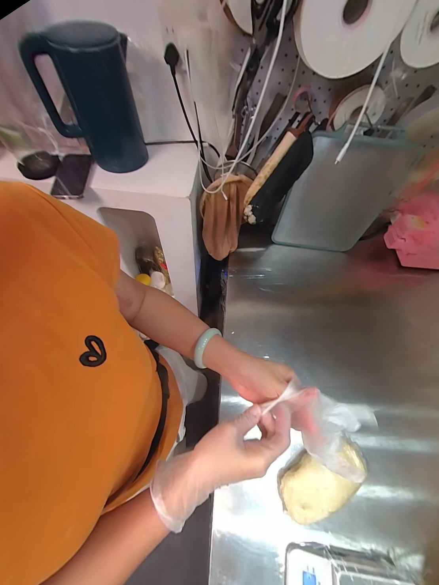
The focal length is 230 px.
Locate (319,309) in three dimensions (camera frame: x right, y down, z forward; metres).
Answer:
(0.548, 0.094, 1.242)

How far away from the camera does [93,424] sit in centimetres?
20.9

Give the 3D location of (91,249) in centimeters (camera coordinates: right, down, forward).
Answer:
(-13.0, -4.4, 23.0)

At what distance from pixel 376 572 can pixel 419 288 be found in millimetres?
904

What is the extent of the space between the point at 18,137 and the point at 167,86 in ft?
1.384

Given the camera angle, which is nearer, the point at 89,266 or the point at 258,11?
the point at 89,266

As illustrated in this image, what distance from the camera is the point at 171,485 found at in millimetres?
248

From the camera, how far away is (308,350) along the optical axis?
1188 millimetres

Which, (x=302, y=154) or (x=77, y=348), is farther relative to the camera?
(x=302, y=154)

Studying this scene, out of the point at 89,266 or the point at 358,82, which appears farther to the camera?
the point at 358,82

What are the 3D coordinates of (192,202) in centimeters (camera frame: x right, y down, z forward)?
(-7.6, -24.8, 62.7)

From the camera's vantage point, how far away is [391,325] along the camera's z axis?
0.885m

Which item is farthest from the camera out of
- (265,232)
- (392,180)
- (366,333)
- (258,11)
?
(366,333)

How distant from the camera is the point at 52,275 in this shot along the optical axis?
7.37 inches

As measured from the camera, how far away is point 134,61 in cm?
55.8

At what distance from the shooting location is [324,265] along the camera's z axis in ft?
2.952

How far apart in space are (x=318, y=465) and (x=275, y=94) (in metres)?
0.880

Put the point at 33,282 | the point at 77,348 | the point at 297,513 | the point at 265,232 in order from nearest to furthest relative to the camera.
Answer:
the point at 33,282, the point at 77,348, the point at 297,513, the point at 265,232

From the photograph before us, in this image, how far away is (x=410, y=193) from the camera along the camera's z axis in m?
0.610

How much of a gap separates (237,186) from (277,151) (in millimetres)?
154

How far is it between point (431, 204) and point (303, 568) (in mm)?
992

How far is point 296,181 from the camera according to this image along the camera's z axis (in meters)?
0.607

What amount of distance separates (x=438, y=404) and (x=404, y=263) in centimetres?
48.4
